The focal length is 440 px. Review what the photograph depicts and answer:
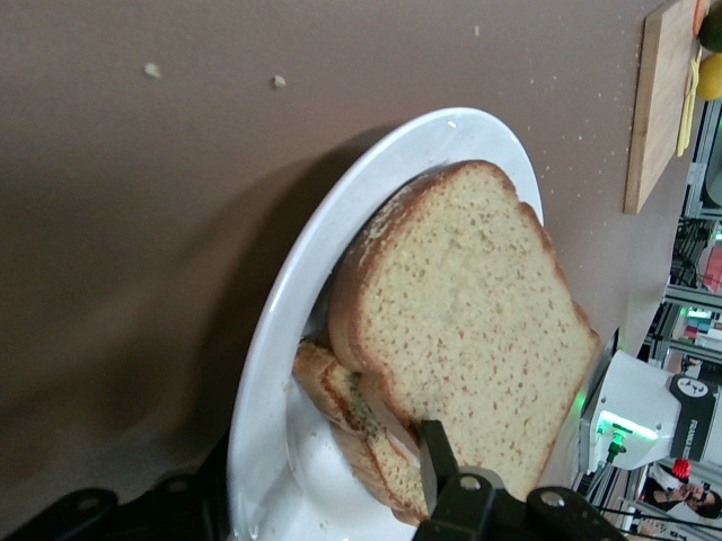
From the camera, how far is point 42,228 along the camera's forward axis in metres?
0.102

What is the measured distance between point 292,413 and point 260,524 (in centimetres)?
3.7

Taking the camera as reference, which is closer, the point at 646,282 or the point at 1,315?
the point at 1,315

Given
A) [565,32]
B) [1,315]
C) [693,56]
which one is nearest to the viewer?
[1,315]

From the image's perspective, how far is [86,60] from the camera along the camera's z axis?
10.2 cm

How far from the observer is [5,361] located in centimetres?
10.1

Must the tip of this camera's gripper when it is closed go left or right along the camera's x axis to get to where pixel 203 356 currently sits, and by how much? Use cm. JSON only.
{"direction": "left", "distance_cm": 4.2}

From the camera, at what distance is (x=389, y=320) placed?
0.447 feet

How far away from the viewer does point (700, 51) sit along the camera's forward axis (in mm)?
699

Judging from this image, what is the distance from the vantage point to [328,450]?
183 mm

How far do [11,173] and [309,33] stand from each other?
0.098m

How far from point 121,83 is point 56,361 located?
0.235 feet

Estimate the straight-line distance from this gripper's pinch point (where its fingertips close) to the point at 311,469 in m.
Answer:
0.021

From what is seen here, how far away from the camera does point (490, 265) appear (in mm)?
166

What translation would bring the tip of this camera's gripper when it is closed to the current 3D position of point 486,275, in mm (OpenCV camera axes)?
(57, -62, 1)

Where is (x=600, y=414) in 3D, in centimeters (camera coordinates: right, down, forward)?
(36.9, 21.7, 67.7)

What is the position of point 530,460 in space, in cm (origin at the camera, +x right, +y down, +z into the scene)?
(7.5, 8.4, 19.7)

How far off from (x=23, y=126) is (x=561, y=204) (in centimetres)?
38.0

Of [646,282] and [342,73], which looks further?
[646,282]

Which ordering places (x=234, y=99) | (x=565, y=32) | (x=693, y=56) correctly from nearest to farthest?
(x=234, y=99) → (x=565, y=32) → (x=693, y=56)

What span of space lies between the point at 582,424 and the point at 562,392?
1.879ft

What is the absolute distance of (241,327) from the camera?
0.151 m

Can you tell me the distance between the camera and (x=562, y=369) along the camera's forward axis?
20.4 centimetres

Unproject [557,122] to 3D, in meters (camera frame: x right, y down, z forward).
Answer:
(0.150, -0.119, 0.338)

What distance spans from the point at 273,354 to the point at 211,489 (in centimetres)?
4.1

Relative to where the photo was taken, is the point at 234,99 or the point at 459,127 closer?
the point at 234,99

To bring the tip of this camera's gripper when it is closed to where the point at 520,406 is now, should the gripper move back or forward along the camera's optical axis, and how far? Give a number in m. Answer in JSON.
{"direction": "forward", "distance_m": 0.023}
